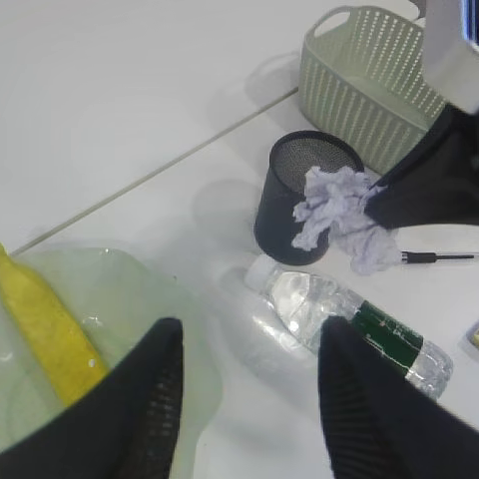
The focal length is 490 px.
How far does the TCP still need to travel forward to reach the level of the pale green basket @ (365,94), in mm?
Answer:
roughly 409mm
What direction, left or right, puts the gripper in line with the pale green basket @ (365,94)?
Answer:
right
